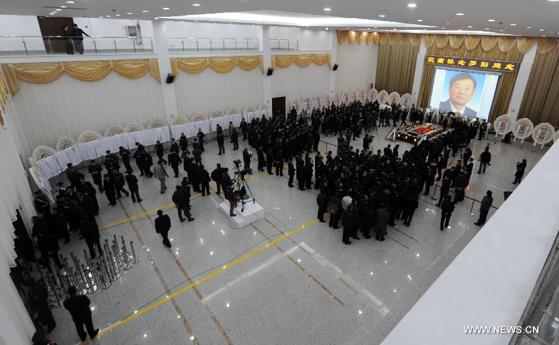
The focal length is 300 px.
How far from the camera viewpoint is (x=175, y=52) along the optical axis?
1397 centimetres

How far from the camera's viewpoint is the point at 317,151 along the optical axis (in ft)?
45.3

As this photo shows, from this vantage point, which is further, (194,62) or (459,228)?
(194,62)

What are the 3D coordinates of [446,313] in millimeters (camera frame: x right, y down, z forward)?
(782, 660, 1404)

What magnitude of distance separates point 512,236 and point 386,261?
5.91 meters

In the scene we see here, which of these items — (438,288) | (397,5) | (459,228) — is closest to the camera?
(438,288)

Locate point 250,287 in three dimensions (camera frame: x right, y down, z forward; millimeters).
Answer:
(-637, 2543, 6633)

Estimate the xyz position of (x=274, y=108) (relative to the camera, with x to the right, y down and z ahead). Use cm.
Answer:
(-33, -403, 1883)

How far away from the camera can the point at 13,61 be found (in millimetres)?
10227

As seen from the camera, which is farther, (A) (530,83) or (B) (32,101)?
(A) (530,83)

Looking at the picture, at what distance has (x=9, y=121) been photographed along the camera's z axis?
29.8 feet

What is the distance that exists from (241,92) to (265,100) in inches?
67.7

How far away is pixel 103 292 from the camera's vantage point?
21.6ft

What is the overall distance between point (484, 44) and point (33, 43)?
21.3 m

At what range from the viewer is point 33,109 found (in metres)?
10.9

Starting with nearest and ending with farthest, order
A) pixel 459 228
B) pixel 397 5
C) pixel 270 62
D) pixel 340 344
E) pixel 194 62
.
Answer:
pixel 340 344 → pixel 397 5 → pixel 459 228 → pixel 194 62 → pixel 270 62

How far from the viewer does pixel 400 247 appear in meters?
7.93

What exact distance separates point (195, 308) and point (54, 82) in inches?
412

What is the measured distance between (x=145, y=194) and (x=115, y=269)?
12.9 ft

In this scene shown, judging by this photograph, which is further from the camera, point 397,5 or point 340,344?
point 397,5

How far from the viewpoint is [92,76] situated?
1201cm

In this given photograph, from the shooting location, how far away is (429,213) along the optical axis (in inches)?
376

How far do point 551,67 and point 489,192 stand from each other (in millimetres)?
11563
